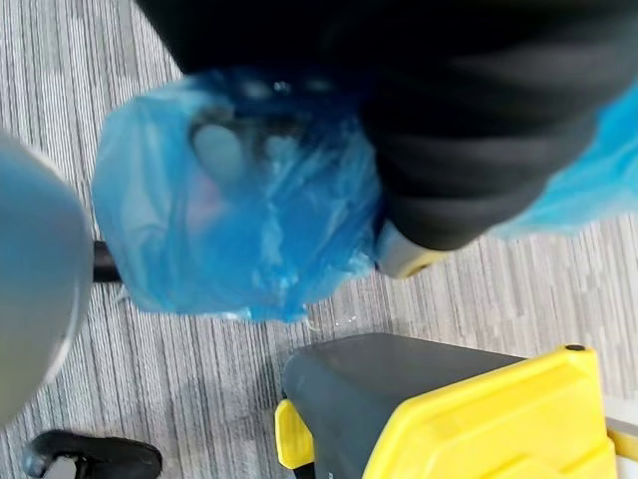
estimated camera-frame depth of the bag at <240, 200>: 79 millimeters.
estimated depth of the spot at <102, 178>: 75 millimeters.
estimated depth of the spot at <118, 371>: 494 millimeters.
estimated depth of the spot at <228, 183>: 78 millimeters.
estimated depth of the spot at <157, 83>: 552 millimeters.
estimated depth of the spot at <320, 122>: 75 millimeters.
